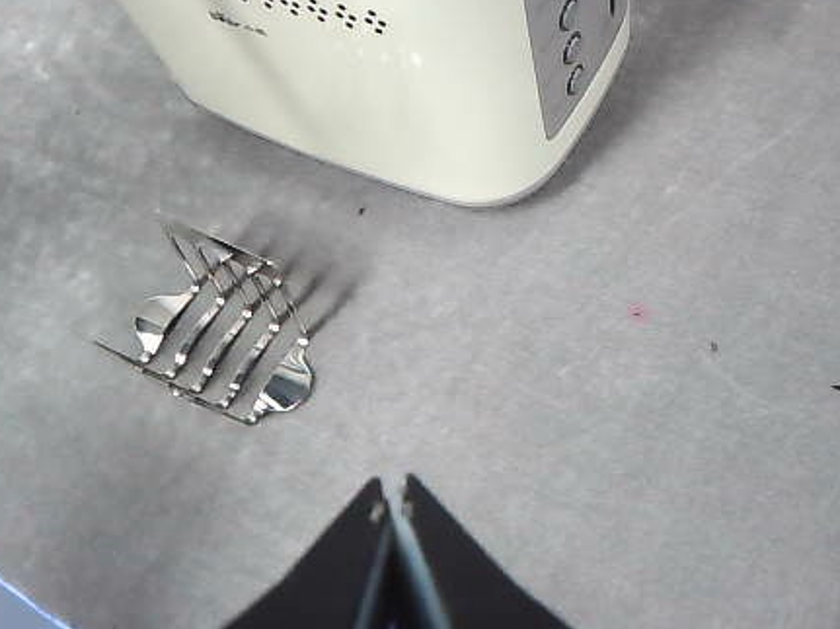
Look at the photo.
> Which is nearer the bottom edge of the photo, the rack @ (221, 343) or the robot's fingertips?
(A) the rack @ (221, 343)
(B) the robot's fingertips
(B) the robot's fingertips
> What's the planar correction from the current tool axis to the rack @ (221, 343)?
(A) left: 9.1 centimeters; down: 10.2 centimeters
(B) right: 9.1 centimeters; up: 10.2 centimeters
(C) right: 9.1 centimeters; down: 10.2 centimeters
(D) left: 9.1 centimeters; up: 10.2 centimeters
(A) left: 9.1 centimeters; down: 10.2 centimeters
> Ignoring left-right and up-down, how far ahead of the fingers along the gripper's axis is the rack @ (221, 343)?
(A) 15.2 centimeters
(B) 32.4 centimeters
(B) 32.4 centimeters
